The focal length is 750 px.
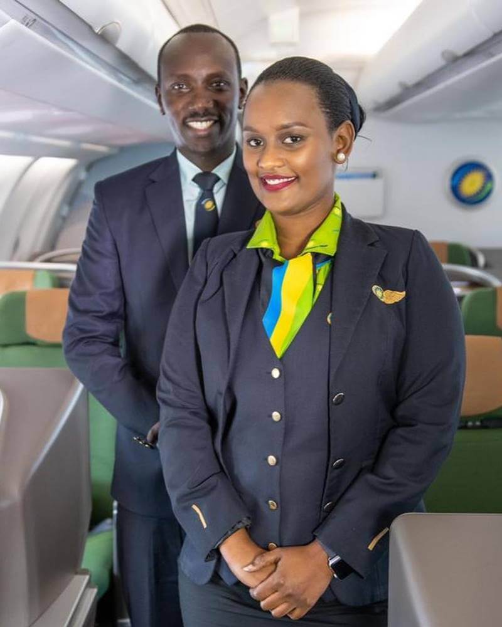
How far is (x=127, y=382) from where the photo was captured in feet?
5.80

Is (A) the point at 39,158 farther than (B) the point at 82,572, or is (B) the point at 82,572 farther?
(A) the point at 39,158

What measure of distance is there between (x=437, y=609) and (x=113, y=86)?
12.3 ft

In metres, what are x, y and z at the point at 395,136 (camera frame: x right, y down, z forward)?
(1.79, -2.19, 9.29)

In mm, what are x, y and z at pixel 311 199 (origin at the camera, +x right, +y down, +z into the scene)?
(115, -217, 1432)

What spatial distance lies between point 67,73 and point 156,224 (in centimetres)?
178

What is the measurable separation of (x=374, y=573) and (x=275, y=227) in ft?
2.28

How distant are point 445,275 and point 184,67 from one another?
2.73ft

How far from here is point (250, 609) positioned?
1436 millimetres

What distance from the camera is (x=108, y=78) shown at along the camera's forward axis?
3.75 meters

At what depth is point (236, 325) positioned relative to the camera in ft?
4.60

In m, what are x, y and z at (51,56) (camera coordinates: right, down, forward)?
(-0.77, -1.00, 2.92)

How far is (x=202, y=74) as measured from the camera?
5.93 ft

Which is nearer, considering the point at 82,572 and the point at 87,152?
the point at 82,572

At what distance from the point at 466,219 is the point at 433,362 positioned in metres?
8.41

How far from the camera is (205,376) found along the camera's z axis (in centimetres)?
145

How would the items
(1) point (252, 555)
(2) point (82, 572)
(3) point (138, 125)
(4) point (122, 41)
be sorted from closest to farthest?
(1) point (252, 555) < (2) point (82, 572) < (4) point (122, 41) < (3) point (138, 125)

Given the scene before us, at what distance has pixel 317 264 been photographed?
1438 millimetres

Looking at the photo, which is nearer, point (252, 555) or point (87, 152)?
point (252, 555)

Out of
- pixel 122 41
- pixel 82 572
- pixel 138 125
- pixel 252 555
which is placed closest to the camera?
pixel 252 555

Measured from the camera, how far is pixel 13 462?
1434 millimetres

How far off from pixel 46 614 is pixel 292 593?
1.84 ft

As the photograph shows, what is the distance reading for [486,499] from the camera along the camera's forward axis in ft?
8.23
